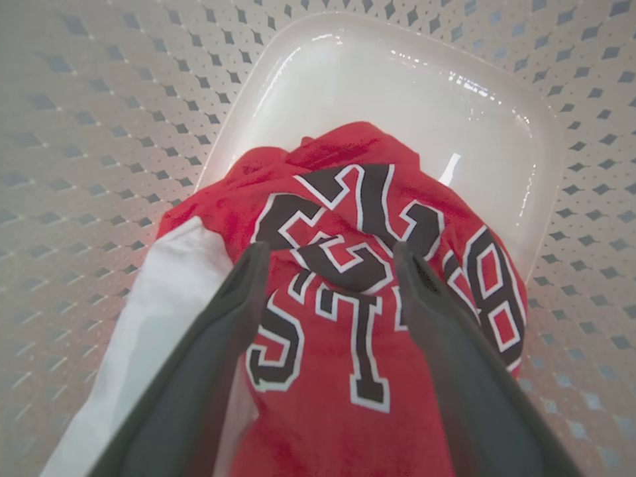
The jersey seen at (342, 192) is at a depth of 15 centimeters.
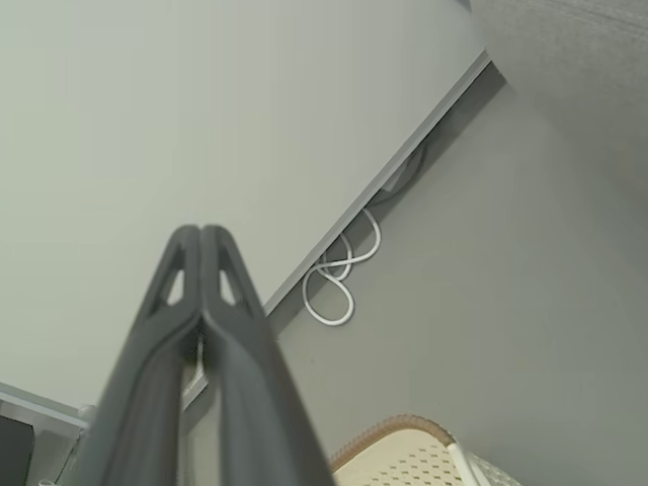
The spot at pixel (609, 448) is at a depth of 51 centimeters.
